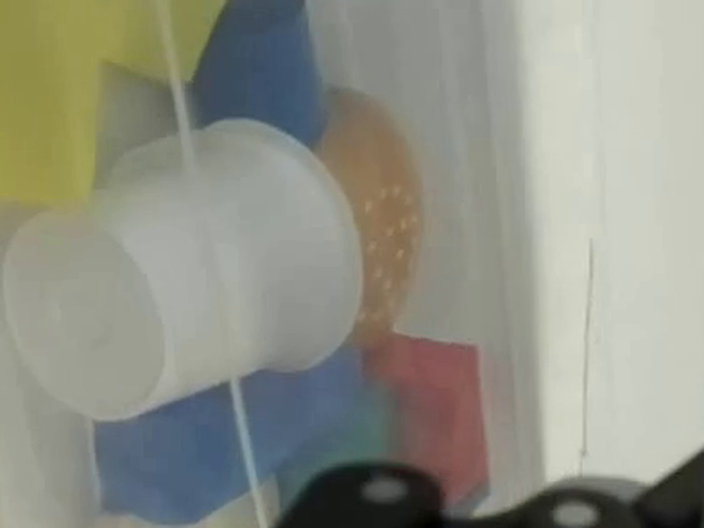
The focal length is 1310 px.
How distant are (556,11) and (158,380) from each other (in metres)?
0.30

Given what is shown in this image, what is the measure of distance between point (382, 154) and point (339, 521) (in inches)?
8.67

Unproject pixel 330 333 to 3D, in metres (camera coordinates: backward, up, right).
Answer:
(-0.255, -0.013, -0.004)

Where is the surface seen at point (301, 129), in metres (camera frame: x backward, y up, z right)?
(-0.292, 0.029, -0.010)

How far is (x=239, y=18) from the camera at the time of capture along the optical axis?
0.27m

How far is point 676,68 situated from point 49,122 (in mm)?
345

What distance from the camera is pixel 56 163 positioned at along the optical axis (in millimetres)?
215

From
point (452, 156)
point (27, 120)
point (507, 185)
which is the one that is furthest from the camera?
point (507, 185)

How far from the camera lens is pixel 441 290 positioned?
410 millimetres

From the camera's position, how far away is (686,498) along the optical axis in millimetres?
132

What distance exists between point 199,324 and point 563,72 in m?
0.30

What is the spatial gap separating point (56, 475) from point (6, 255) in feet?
0.15

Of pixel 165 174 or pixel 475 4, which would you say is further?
pixel 475 4

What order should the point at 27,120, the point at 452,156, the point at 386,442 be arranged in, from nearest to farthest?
the point at 27,120, the point at 386,442, the point at 452,156

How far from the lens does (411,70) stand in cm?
37.4

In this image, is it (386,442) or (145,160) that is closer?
(145,160)

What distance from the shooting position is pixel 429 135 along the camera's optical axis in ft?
1.27

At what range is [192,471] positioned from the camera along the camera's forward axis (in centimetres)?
26.1

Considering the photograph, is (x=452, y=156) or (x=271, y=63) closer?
(x=271, y=63)

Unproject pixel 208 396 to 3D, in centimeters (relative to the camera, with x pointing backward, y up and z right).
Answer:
(-25.0, -2.5, -2.6)

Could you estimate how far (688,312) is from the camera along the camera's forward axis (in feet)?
1.77

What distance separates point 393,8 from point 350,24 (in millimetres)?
28

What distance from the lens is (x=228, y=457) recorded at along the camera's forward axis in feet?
0.87
